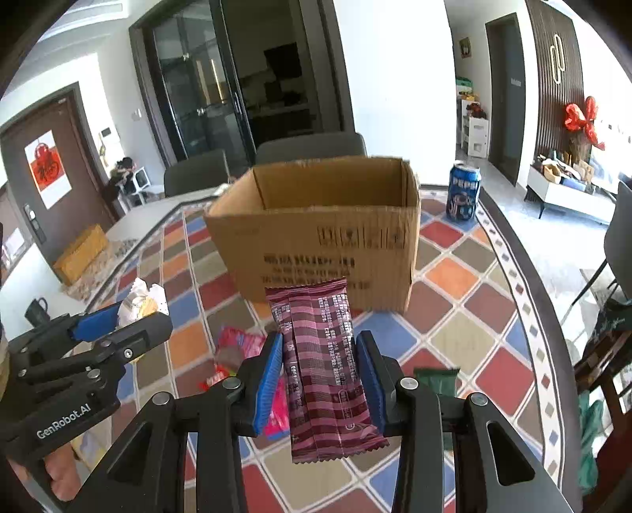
> Find the depth of the point at (230,146).
(A) 1.56 meters (B) 0.77 meters
(A)
> Which one is closer to the lens, the purple striped bar at (328,371) or the point at (281,105), in this image?
(A) the point at (281,105) (B) the purple striped bar at (328,371)
(B)
> distance camera the soda can at (463,192)
(A) 0.37 meters (B) 0.21 meters (C) 0.12 meters
(A)
